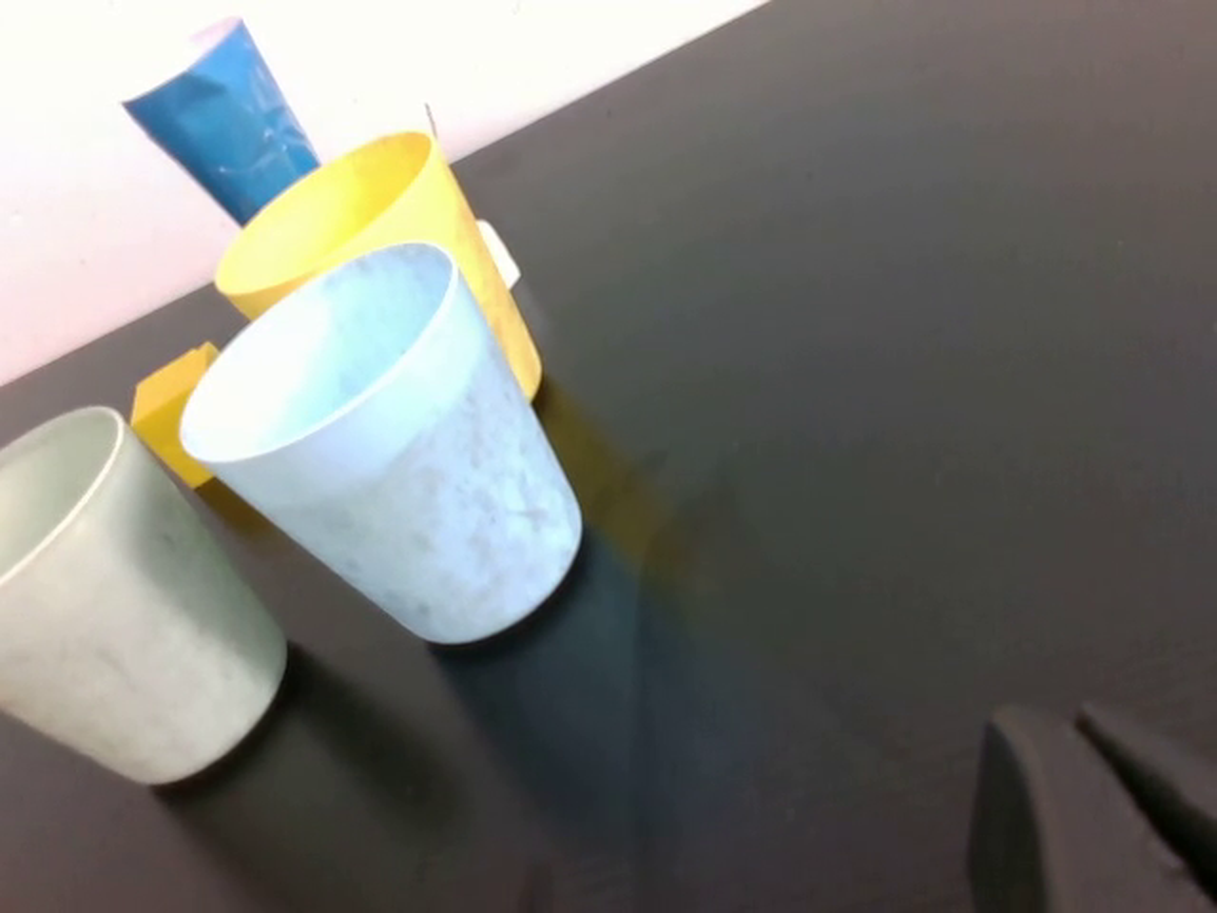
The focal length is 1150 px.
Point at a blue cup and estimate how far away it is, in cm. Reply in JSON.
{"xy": [390, 447], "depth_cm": 23.3}
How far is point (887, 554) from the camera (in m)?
0.230
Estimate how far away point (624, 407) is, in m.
0.309
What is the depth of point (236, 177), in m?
0.376
